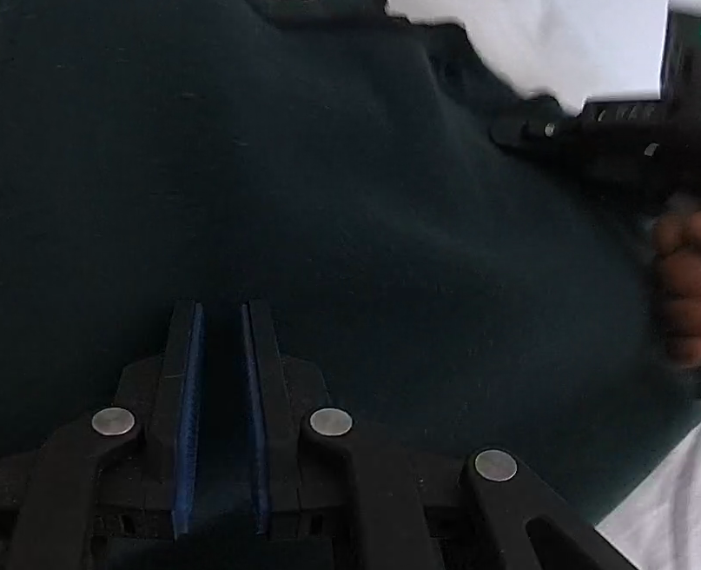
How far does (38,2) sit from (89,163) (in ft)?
0.235

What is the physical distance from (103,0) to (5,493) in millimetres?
167

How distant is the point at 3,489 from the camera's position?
62mm

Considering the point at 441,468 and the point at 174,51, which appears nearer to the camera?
the point at 441,468

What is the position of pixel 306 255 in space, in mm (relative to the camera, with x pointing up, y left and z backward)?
(8, 12, -151)

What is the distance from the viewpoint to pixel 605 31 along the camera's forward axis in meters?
1.565

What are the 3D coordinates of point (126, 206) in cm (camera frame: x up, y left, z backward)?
(1.9, 5.6, -12.6)

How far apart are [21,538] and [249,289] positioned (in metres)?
0.090

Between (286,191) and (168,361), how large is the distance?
76mm

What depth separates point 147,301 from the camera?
0.387 feet

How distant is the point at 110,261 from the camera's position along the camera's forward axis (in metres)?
0.117

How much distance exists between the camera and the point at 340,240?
0.536ft

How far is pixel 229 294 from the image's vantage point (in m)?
0.131

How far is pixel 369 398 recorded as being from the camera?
0.479 feet

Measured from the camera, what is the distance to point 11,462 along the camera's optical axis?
0.067 meters

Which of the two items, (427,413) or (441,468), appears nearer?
(441,468)

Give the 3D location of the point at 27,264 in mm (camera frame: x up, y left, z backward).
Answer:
(2, 71, -104)

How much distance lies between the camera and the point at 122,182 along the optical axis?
0.421ft

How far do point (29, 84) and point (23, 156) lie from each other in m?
0.028

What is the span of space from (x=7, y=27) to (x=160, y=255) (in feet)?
0.303

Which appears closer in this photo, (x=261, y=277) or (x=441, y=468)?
(x=441, y=468)
